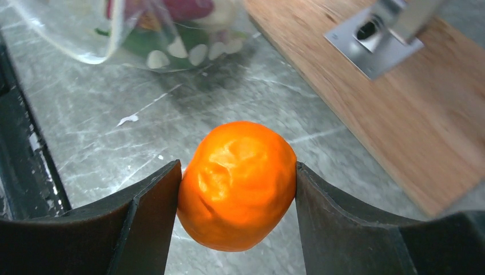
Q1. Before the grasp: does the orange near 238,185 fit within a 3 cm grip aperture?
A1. No

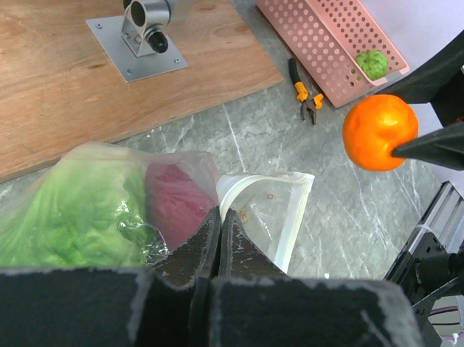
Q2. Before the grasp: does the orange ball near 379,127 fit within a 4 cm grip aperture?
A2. No

